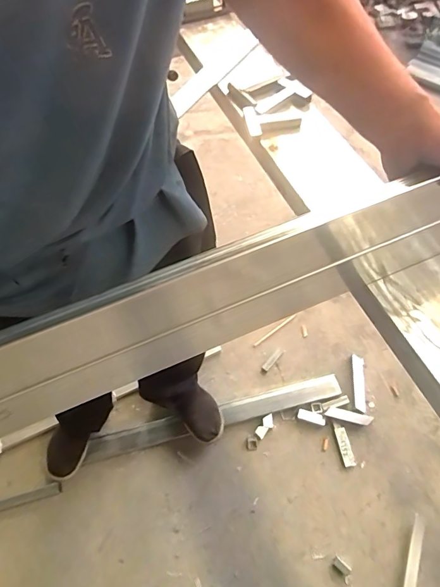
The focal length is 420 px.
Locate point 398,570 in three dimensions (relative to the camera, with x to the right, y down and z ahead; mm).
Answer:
(444, 687, 1040)

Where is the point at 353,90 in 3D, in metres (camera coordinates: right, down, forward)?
(0.135, -0.205, 0.424)

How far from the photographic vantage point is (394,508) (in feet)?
3.630

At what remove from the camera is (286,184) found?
0.779 meters

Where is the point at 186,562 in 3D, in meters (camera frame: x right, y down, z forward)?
(-0.087, 0.694, 1.080)

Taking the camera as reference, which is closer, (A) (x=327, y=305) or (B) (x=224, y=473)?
(B) (x=224, y=473)

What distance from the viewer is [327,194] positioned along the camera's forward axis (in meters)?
0.812

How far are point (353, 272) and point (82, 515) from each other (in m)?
1.017

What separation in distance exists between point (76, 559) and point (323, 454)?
2.374ft

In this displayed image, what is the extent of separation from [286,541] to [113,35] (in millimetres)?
1182

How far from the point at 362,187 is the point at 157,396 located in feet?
2.266

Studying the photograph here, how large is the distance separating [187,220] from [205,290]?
93.1 centimetres

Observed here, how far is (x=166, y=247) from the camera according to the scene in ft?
1.734

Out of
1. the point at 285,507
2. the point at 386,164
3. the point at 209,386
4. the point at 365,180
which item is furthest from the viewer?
the point at 209,386

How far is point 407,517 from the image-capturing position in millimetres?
1093

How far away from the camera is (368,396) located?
4.051 ft

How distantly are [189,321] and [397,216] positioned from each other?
866mm

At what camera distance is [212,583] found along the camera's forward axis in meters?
1.051

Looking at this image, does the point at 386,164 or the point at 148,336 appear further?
the point at 148,336

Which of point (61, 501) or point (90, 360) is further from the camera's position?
point (90, 360)

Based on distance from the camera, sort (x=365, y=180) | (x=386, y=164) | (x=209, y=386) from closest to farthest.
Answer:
(x=386, y=164)
(x=365, y=180)
(x=209, y=386)

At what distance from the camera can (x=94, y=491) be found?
119.2 centimetres

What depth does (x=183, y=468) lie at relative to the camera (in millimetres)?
1187
